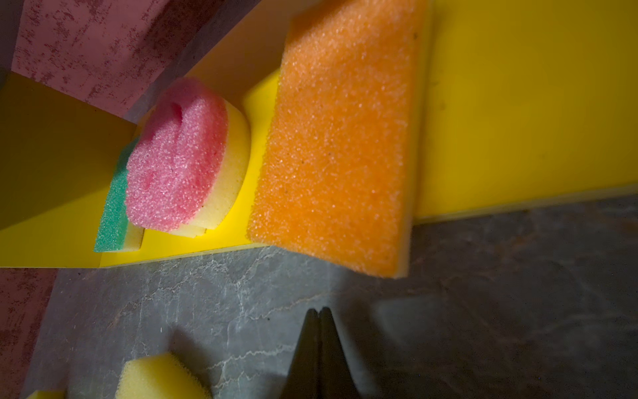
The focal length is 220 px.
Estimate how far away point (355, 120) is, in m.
0.088
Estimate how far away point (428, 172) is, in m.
0.085
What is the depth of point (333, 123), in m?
0.093
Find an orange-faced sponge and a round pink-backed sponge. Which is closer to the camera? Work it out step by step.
Orange-faced sponge: at (333, 206), depth ~ 8.5 cm
Round pink-backed sponge: at (176, 158), depth ~ 12.9 cm
Comparison: 8.5 < 12.9
Closer to the camera: orange-faced sponge
